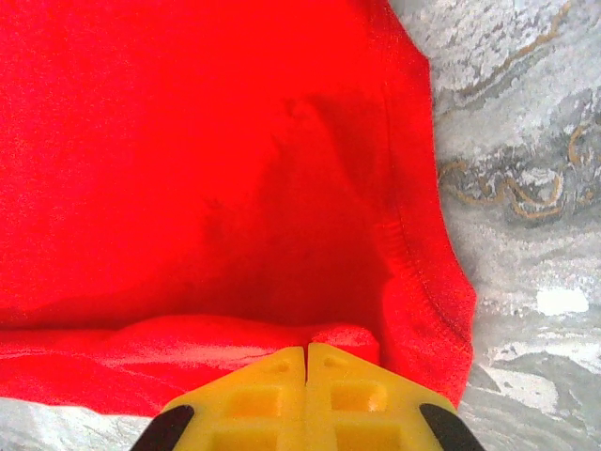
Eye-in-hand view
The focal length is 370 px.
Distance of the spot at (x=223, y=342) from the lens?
About 0.210 metres from the camera.
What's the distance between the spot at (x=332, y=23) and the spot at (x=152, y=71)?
My estimate is 0.097 metres.
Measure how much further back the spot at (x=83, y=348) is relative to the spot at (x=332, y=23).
0.119 metres farther.
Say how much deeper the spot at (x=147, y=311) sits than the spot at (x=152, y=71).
by 0.064 metres
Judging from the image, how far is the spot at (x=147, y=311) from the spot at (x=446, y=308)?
Best guess: 0.190 metres.
